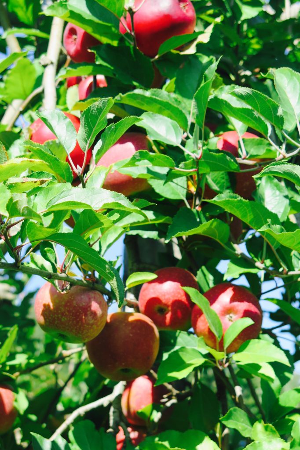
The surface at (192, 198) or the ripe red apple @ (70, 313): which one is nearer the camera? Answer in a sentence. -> Between the surface at (192, 198) and the ripe red apple @ (70, 313), the lens is nearest to the ripe red apple @ (70, 313).
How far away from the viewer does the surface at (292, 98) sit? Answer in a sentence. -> The camera is separated from the surface at (292, 98) by 73.3 centimetres.
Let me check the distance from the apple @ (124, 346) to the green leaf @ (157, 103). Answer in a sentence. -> The Euclidean distance from the apple @ (124, 346) to the green leaf @ (157, 103) measures 26.7 centimetres.
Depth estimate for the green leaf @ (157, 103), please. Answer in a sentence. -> From the viewpoint of this photo, the green leaf @ (157, 103) is 77.3 centimetres away.
